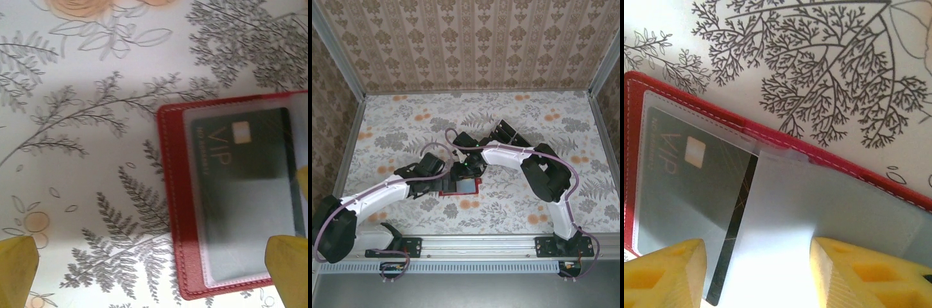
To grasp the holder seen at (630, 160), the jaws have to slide left.
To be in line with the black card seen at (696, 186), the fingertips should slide 2.6 cm left.
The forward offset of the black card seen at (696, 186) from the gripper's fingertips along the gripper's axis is 2.0 cm.
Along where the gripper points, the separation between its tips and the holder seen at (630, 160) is 4.0 cm.
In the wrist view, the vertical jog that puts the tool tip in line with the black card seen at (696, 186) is 1.5 cm up.
